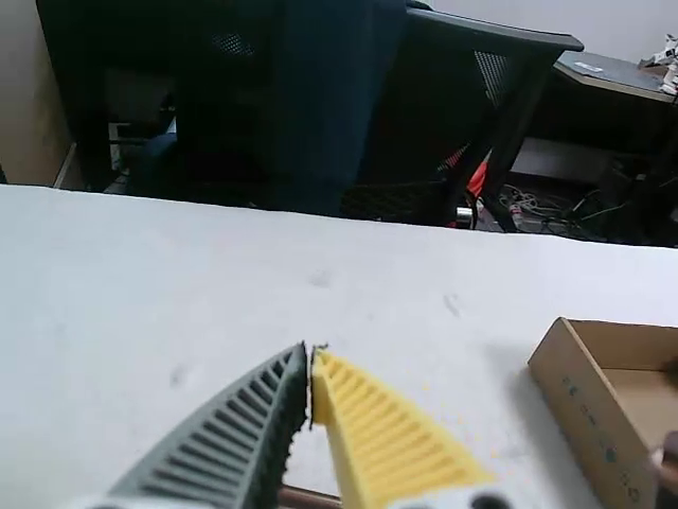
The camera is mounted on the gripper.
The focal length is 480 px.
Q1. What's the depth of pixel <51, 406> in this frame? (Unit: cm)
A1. About 25.7cm

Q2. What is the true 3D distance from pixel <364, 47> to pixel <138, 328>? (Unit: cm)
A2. About 41.2cm

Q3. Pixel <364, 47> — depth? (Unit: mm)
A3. About 558mm

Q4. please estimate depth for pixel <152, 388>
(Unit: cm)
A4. About 27.8cm

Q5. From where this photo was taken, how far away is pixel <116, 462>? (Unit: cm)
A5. About 24.0cm

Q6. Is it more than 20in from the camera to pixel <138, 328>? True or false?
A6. False

